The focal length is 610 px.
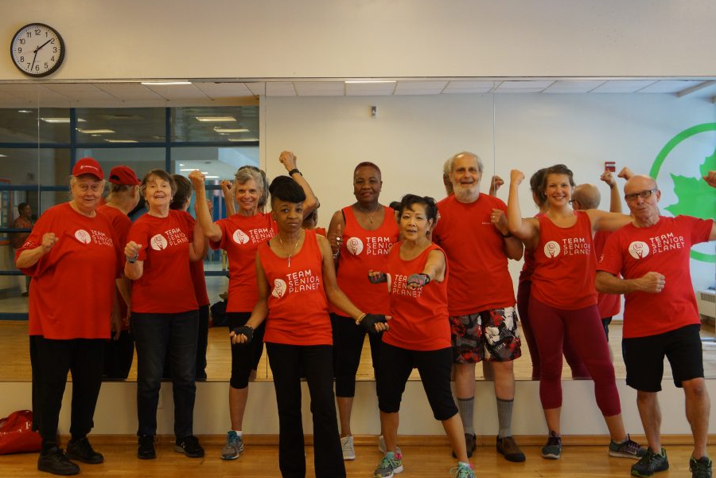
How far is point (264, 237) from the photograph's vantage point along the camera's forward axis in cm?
359

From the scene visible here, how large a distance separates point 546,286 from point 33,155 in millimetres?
3425

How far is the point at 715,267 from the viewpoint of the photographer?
4.03 meters

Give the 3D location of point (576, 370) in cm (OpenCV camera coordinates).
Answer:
(140, 84, 392)

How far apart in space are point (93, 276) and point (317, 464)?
5.27 ft

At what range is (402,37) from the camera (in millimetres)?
4028

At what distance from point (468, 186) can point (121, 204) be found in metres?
2.17

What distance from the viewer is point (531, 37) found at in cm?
404

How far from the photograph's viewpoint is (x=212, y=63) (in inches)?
158

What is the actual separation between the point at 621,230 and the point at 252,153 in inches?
90.4

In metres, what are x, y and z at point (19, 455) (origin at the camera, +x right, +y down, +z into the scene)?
(-2.04, 1.30, 3.66)

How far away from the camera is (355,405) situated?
3.88 metres

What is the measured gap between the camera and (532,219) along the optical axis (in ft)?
11.9

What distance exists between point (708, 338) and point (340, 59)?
9.83ft

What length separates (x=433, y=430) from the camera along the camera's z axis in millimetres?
3864

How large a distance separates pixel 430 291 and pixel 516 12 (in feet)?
6.99

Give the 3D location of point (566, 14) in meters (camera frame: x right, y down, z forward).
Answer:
(1.39, -1.49, 4.03)

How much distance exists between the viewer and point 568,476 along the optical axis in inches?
131
